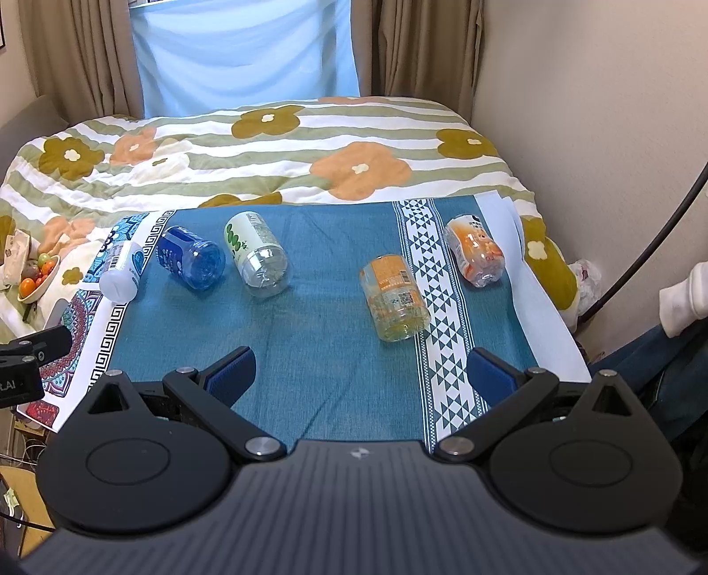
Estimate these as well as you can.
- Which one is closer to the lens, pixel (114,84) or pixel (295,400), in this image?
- Between pixel (114,84) and pixel (295,400), the one closer to the camera is pixel (295,400).
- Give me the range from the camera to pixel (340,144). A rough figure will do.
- The distance between the lens and pixel (340,144) is 1.01 m.
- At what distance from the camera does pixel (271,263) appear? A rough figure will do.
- The range from the camera to pixel (271,263) is 0.39 m.
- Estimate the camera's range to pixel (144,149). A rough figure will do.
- The camera sees pixel (144,149) at a depth of 1.05 m.
